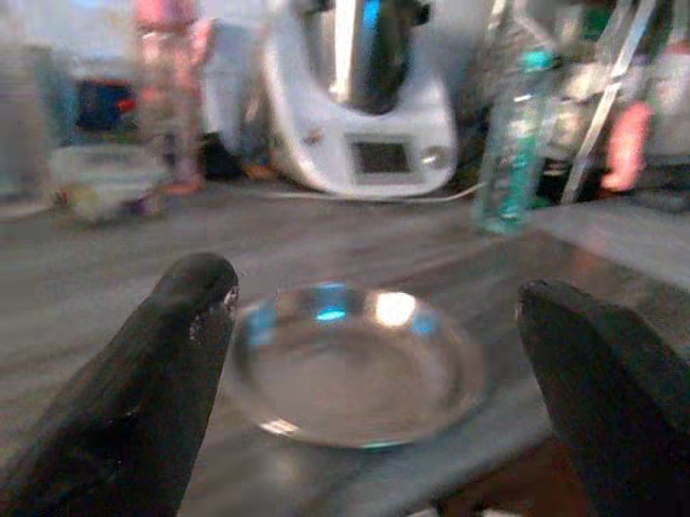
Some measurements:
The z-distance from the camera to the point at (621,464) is 7 centimetres.
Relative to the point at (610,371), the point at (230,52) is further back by 65 centimetres.
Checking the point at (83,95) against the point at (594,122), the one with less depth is the point at (83,95).
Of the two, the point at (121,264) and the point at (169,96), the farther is the point at (169,96).
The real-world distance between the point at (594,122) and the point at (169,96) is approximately 66 centimetres.
